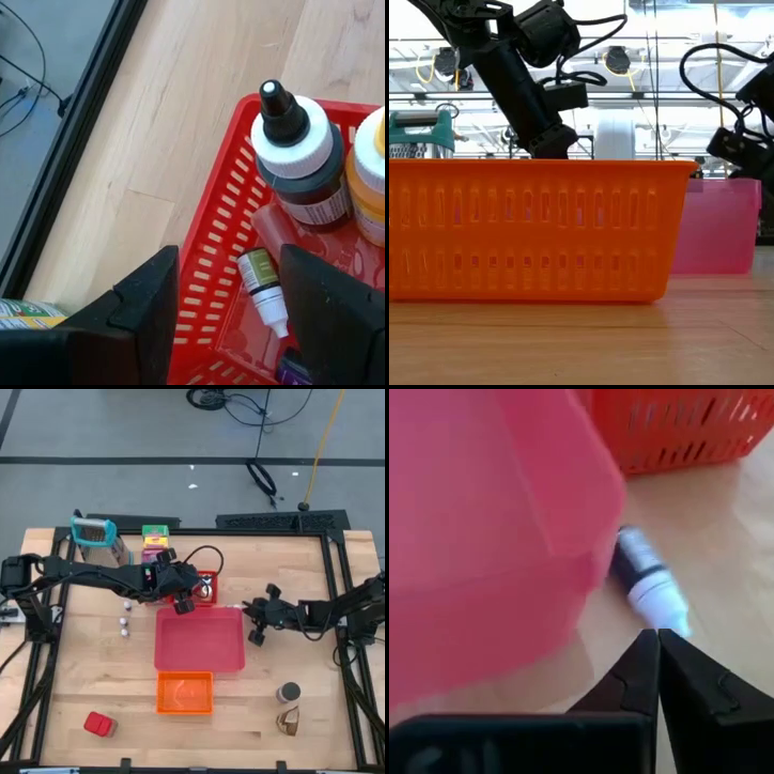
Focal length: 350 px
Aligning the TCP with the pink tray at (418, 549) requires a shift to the left.
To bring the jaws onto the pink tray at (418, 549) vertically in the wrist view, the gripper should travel 1.9 centimeters up.
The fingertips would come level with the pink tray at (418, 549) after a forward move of 4.1 centimeters.
